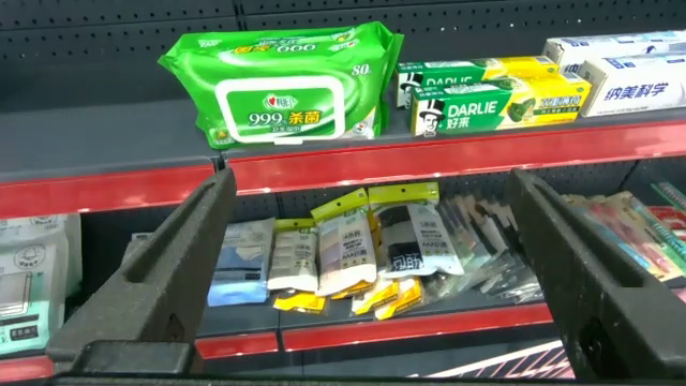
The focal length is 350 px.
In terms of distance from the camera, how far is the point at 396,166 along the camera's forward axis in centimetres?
39.3

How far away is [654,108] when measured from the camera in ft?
1.432

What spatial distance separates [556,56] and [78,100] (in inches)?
24.96

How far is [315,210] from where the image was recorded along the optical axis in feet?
2.734

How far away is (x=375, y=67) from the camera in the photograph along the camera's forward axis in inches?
12.39

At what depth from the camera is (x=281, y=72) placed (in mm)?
308

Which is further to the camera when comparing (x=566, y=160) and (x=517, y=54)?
(x=517, y=54)

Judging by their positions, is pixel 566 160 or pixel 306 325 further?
pixel 306 325

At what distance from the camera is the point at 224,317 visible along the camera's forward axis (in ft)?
2.272

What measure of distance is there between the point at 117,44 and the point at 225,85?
0.382m

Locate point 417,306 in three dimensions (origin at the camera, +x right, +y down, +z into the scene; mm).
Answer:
(147, 221, 693)

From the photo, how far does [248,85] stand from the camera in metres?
0.313

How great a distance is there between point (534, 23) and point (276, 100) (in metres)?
0.538

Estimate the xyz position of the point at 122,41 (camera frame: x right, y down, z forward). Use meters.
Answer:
(-0.349, -0.241, 0.558)

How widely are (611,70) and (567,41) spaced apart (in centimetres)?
7.7

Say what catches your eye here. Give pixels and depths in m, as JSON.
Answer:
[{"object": "green wipes pack", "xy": [281, 87], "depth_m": 0.315}]

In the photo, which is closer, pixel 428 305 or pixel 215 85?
pixel 215 85

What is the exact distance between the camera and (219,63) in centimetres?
30.7
